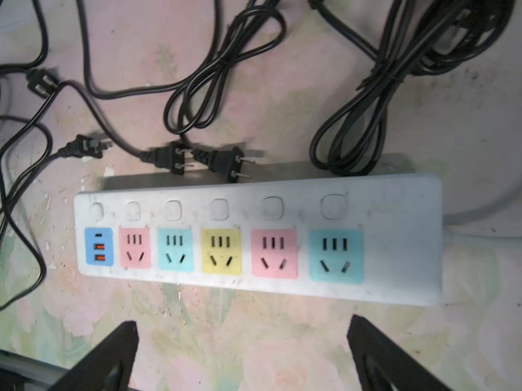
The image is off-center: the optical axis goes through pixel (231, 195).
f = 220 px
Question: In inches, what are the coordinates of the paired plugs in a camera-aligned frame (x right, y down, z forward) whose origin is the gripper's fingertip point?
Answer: [-2.3, -3.4, 4.2]

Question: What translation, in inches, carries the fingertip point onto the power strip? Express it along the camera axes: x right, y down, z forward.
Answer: [3.9, -1.2, 1.6]

